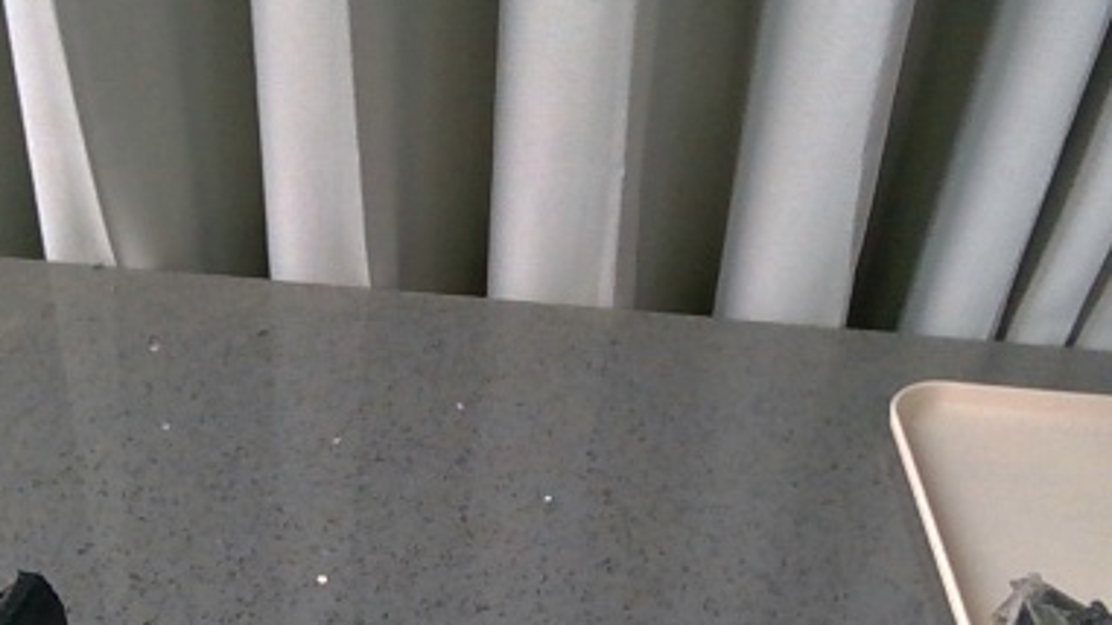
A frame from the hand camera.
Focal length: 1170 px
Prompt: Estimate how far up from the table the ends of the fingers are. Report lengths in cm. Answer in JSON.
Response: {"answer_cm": 24.3}

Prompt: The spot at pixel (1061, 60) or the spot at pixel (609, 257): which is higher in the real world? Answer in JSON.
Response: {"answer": "spot at pixel (1061, 60)"}

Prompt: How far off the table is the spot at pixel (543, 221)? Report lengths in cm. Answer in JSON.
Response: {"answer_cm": 5.0}

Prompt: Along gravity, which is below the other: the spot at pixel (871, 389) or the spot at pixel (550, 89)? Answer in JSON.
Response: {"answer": "spot at pixel (871, 389)"}

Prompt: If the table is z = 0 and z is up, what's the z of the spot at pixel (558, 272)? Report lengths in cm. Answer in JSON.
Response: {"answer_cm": 1.8}

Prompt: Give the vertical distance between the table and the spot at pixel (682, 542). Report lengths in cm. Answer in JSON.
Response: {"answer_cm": 0.0}

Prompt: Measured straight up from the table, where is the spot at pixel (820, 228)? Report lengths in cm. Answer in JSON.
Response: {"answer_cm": 6.0}

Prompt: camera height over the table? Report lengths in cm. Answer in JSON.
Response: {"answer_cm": 31.4}

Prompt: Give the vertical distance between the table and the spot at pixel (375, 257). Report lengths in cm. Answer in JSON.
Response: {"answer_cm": 1.8}

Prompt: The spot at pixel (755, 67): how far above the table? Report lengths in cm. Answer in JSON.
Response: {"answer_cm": 13.9}

